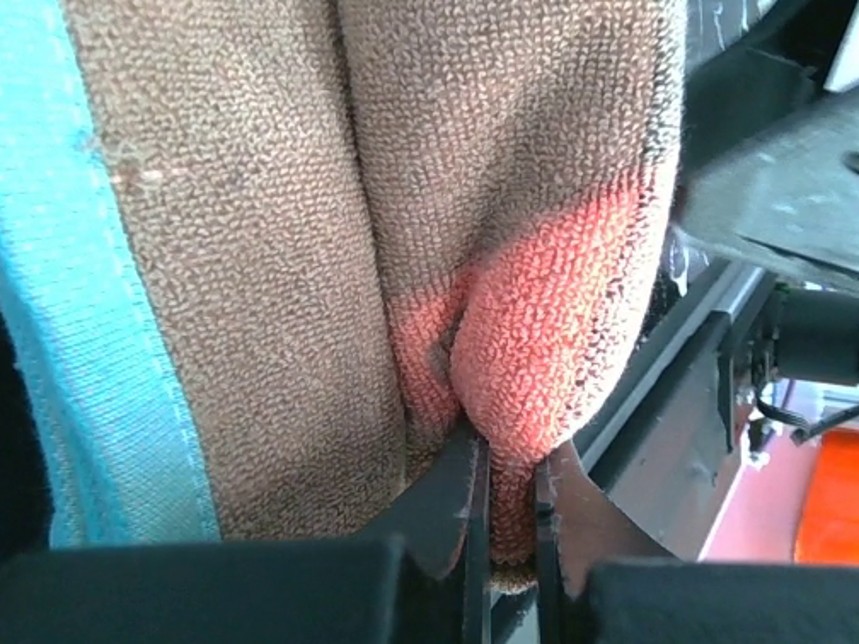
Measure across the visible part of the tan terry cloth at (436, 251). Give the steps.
Physical size ≈ 7.7 cm
Edges: (135, 251), (658, 251)
Size in the image = 658 - 135 = 523 px
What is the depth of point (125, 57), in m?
0.072
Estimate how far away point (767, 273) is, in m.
0.454
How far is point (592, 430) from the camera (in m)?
0.275
